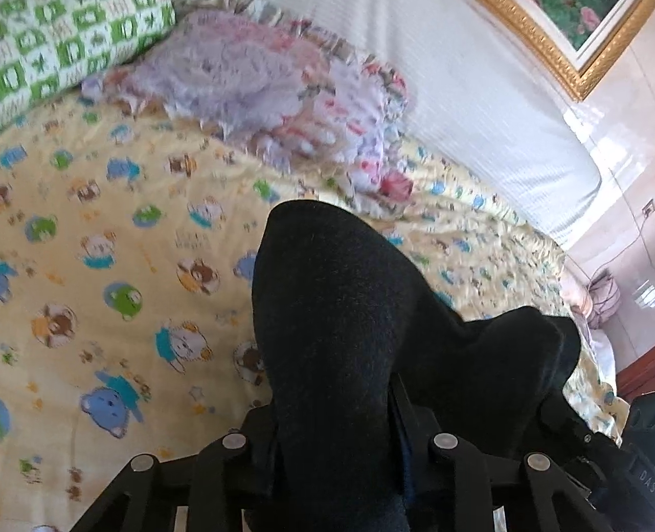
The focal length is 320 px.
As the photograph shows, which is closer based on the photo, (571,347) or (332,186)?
(571,347)

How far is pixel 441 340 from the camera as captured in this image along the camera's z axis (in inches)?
5.63

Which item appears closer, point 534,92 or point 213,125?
point 213,125

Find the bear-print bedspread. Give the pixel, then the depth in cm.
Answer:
(91, 272), 16.0 cm

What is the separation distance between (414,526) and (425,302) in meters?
0.103

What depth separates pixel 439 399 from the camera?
12.6 centimetres

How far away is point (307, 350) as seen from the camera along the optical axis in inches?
3.87

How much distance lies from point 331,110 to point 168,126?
0.196 metres

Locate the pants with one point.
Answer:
(335, 365)

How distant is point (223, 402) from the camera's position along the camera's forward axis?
0.157m

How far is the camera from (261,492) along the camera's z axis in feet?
0.195

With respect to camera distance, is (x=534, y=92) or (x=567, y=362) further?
(x=534, y=92)

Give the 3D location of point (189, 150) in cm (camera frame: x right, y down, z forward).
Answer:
(-13.6, -11.6, 27.7)

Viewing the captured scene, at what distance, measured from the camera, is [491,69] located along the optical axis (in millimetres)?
488

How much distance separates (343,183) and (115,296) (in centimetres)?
28.2

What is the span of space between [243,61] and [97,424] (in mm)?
395

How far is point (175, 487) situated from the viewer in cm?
5.8

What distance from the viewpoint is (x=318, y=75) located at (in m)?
0.369

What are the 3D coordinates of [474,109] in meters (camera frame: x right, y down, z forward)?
(0.290, -0.326, 0.535)
